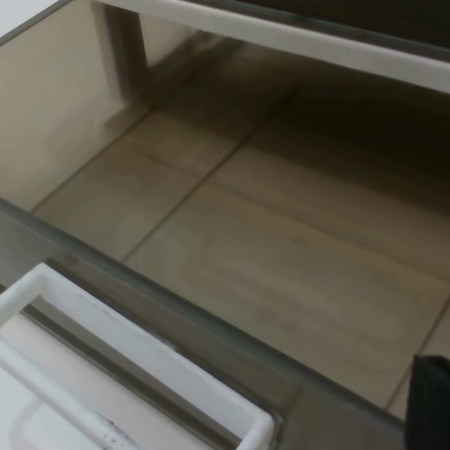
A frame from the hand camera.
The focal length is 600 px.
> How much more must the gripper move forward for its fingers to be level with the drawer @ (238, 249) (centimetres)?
18.8 centimetres
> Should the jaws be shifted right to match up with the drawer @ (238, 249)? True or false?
True
